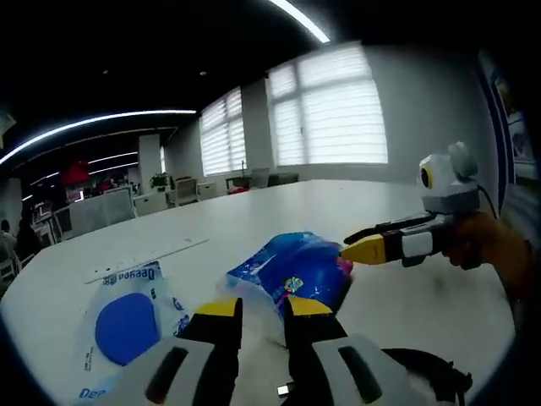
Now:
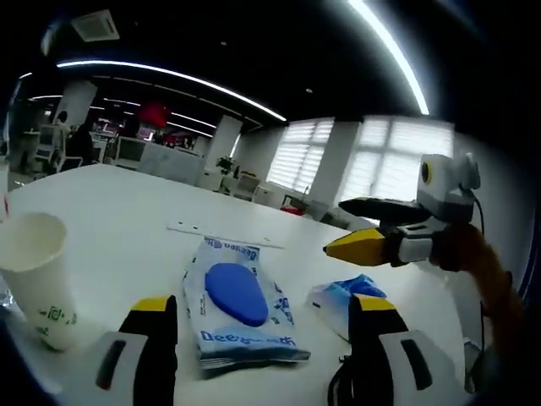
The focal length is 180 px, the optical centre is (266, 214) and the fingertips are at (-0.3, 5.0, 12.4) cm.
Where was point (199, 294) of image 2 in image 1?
[88, 348]
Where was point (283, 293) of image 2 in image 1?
[184, 310]
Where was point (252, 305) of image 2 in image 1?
[138, 341]
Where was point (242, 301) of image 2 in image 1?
[127, 340]
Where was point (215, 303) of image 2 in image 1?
[103, 352]
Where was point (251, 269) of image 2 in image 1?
[149, 292]
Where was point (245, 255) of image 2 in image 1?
[142, 278]
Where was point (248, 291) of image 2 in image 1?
[138, 323]
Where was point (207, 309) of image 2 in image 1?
[93, 363]
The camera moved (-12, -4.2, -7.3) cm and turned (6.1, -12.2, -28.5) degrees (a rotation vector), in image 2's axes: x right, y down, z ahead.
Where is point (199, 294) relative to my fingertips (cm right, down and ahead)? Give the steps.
Match in image 1: (88, 348)
Lens distortion: too large to triangulate
Estimated depth ≈ 16.3 cm
Right of the camera ≈ -6.9 cm
Down from the camera ≈ 8.2 cm
From the fingertips = (right, down, depth) - fingertips = (-6.9, 8.2, 16.3) - (-0.3, 5.0, 12.4) = (-6.6, 3.2, 3.9) cm
Is that point where the fingertips would close? no
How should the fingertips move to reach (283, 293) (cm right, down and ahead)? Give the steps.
Match in image 1: (184, 310)
Lens distortion: too large to triangulate
Estimated depth ≈ 24.1 cm
Right of the camera ≈ 2.4 cm
Down from the camera ≈ 11.4 cm
From the fingertips = (right, down, depth) - fingertips = (2.4, 11.4, 24.1) - (-0.3, 5.0, 12.4) = (2.7, 6.4, 11.7) cm
Is that point where the fingertips would close? no
